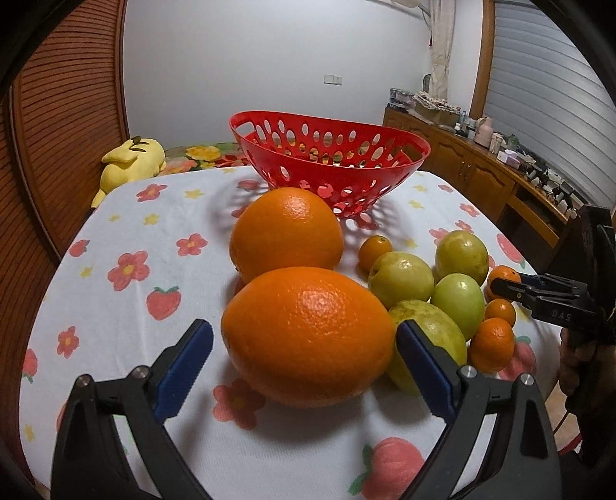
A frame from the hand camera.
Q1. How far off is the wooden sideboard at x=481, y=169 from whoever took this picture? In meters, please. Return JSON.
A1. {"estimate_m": 1.121}

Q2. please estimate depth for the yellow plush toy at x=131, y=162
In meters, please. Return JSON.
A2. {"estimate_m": 0.687}

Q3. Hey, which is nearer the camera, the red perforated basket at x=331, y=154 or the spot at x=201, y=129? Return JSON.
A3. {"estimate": "red perforated basket at x=331, y=154"}

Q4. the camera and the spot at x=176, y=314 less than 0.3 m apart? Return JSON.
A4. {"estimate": true}

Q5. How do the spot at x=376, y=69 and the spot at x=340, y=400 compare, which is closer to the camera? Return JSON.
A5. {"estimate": "spot at x=340, y=400"}

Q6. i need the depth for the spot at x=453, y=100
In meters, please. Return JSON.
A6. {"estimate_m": 1.504}

